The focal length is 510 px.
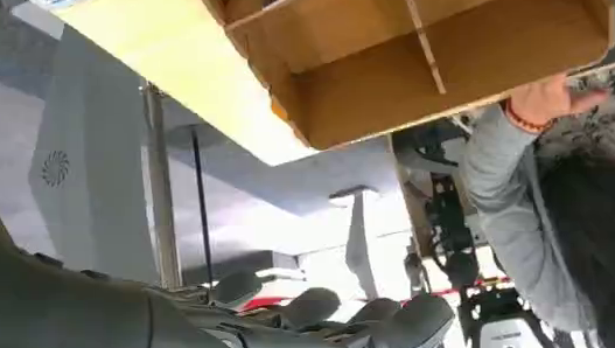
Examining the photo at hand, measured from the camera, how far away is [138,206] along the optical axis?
130.0cm

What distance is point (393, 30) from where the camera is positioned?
0.34 m

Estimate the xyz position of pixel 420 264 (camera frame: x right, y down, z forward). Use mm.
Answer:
(491, 396, 2195)

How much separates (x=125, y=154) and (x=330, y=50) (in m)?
1.08

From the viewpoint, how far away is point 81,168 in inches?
46.70

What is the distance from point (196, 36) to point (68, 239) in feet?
3.01

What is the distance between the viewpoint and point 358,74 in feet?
1.14

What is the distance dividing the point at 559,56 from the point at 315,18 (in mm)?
149

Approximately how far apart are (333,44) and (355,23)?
2.1cm

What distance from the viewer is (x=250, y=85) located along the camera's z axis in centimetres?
51.9

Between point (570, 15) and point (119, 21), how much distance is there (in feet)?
1.03

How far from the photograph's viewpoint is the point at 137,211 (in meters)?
1.29

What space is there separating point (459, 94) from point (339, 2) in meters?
0.09

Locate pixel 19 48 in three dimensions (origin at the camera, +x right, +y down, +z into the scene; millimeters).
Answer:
(-917, -398, 1594)

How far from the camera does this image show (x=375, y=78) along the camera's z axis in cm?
34.1

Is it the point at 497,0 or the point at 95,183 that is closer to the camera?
the point at 497,0

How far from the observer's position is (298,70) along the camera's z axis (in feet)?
1.19

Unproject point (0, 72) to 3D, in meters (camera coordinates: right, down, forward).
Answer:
(-1.035, -0.340, 1.686)

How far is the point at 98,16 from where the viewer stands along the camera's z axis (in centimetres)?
37.9
